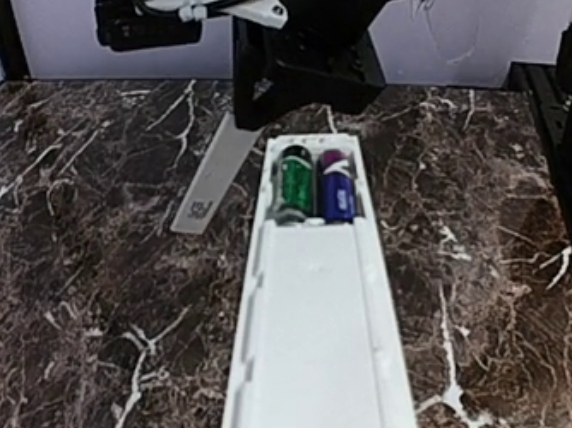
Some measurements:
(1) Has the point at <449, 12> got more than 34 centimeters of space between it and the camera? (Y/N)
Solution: Y
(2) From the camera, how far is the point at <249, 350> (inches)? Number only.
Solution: 3.9
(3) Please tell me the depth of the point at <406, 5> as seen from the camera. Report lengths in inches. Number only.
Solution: 27.5
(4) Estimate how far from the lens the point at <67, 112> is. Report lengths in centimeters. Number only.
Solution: 68.5
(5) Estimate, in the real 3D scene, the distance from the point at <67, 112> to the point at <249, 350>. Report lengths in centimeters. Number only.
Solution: 65.9
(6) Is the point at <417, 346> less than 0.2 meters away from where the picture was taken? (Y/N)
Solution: N
